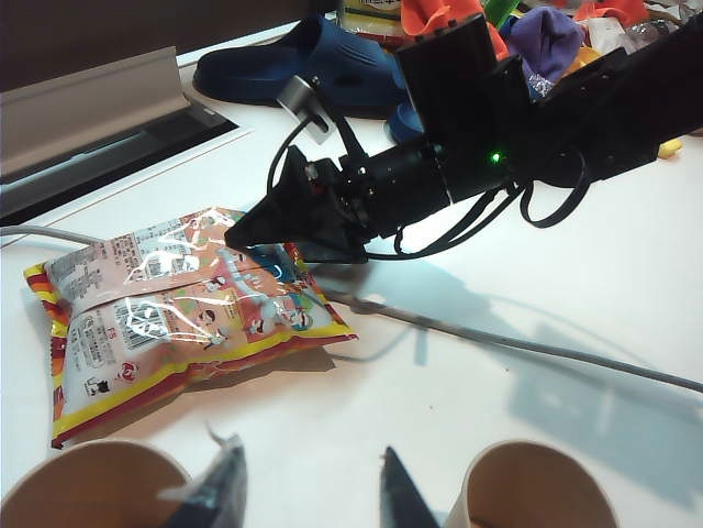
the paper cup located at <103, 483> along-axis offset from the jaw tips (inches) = 3
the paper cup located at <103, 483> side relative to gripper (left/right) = left
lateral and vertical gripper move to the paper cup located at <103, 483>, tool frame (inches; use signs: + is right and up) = -4, -5
